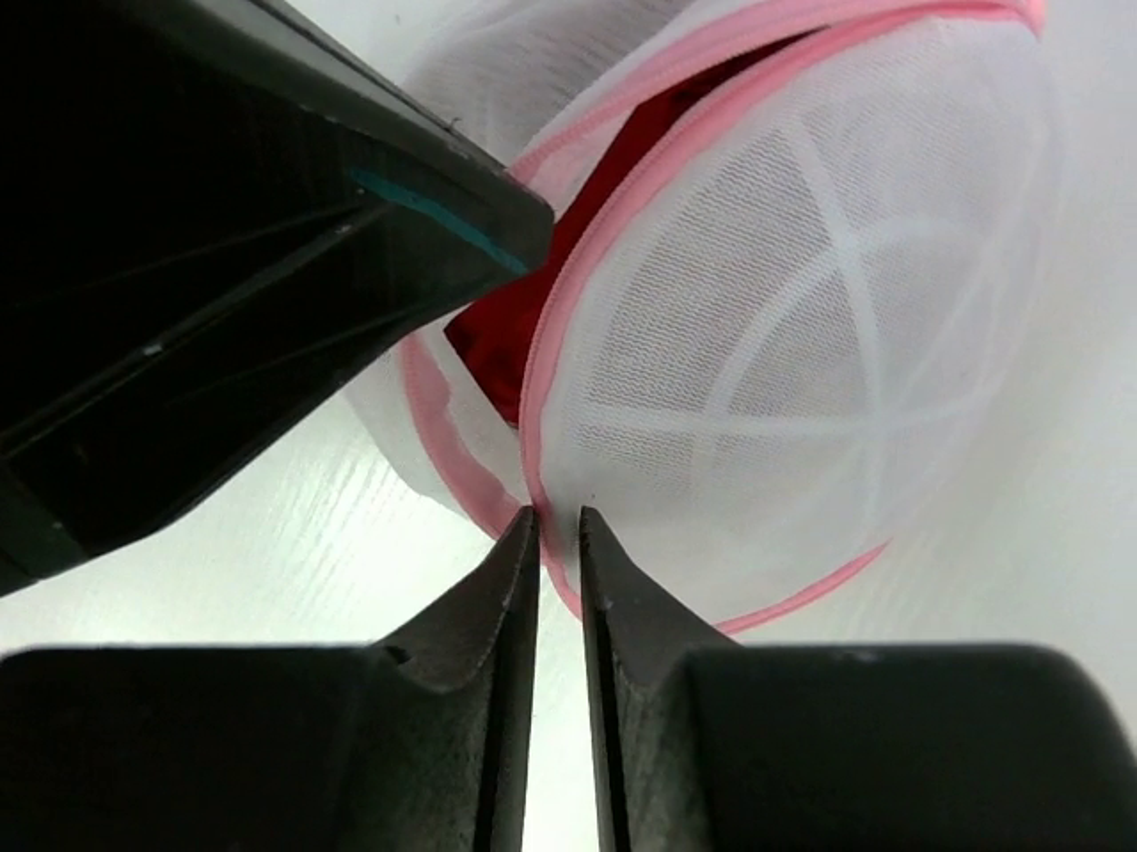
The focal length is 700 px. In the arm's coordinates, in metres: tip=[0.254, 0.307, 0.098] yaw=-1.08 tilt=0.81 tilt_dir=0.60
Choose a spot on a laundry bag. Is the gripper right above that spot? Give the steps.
Laundry bag: pixel (755, 350)
Where the gripper would land: (556, 524)
Gap right in the picture ≈ 0.041 m
Gap up in the picture ≈ 0.036 m
Picture right, in the arm's axes = (cos(yaw), sin(yaw)) = (cos(-1.08), sin(-1.08)) = (0.471, -0.882)
Picture up, in the arm's axes = (-sin(yaw), cos(yaw)) = (0.882, 0.471)
Move = gap right · picture right + gap up · picture up = 0.041 · (0.471, -0.882) + 0.036 · (0.882, 0.471) = (0.051, -0.019) m
Target = tip + move = (0.254, 0.307) + (0.051, -0.019) = (0.305, 0.288) m
Length of the move = √(0.051² + (-0.019)²) = 0.054 m
Lined up (within 0.02 m)? 0.054 ≥ 0.02, so no
